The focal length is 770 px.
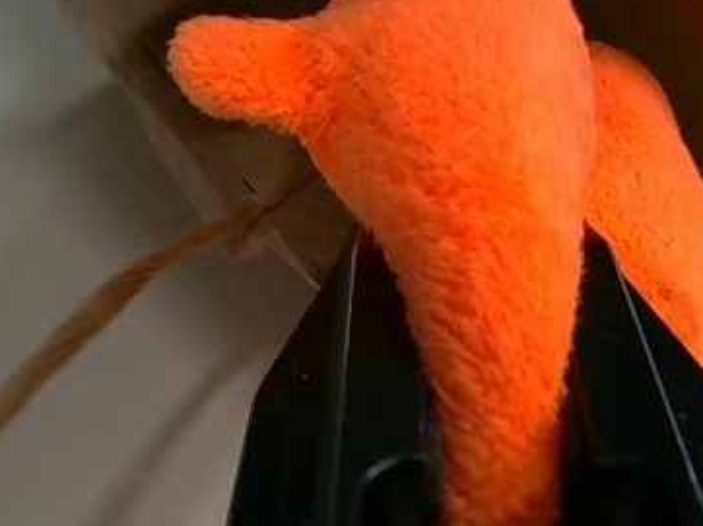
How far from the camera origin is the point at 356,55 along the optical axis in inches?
3.08

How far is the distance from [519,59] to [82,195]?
12.2 centimetres

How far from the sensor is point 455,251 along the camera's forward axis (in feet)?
0.21

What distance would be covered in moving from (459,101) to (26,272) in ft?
0.38

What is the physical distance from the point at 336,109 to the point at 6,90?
121mm

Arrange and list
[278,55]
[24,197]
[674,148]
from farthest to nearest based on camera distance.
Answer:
[24,197], [674,148], [278,55]

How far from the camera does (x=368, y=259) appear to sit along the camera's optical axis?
76 mm

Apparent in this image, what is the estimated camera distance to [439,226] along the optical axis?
66 mm

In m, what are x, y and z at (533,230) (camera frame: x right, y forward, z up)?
(0.015, 0.064, 0.003)

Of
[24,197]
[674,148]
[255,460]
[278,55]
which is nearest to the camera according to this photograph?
[255,460]

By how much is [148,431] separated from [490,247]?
11.3 centimetres

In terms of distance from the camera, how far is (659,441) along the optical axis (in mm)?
57

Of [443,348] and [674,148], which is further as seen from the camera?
[674,148]

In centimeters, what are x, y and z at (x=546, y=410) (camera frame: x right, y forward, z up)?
(1.5, 6.1, -1.2)

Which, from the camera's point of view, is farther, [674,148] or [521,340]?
[674,148]

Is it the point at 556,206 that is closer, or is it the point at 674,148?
the point at 556,206

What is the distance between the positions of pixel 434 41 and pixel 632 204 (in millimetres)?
47

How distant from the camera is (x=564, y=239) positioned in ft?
0.22

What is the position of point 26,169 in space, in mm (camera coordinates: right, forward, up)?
(-69, 166, 20)

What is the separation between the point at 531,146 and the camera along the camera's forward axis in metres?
0.07

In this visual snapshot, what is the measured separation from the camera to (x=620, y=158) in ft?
0.36

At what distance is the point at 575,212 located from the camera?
70mm
